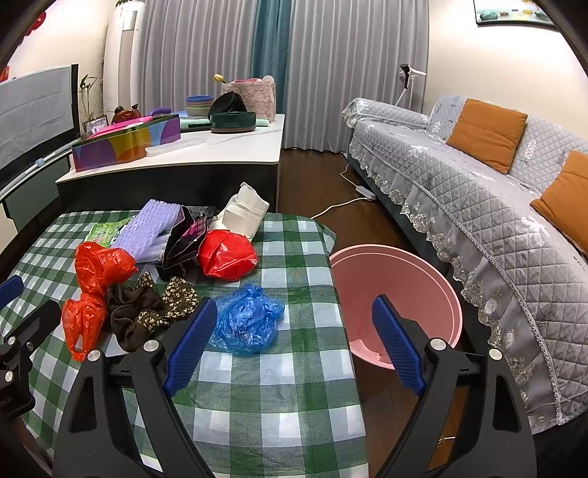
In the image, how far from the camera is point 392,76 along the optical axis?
1641 mm

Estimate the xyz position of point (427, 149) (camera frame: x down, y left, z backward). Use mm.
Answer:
(-364, -531, -727)

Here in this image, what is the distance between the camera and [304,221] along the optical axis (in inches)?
15.55

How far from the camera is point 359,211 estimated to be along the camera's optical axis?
1.13m

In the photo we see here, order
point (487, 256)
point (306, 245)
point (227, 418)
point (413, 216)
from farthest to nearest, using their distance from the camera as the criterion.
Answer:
point (413, 216)
point (487, 256)
point (306, 245)
point (227, 418)

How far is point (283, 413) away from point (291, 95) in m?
2.25

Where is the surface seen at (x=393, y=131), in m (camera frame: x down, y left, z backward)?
(-0.630, -0.569, -1.091)

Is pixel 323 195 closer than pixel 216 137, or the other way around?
pixel 216 137

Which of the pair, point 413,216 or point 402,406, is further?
point 413,216

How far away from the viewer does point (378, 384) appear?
0.28 meters

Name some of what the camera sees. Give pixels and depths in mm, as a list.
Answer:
- round pink plastic bin (415, 279): 390 mm
- crumpled blue plastic bag (246, 320): 200 mm

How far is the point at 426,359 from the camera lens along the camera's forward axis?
0.06m

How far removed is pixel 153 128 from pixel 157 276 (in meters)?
0.36

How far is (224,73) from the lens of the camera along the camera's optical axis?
5.279 ft

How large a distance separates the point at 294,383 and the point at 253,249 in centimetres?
17.6

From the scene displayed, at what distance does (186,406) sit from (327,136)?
229.9 cm

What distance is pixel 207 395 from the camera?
15.5 cm

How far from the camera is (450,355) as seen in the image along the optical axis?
0.199 feet
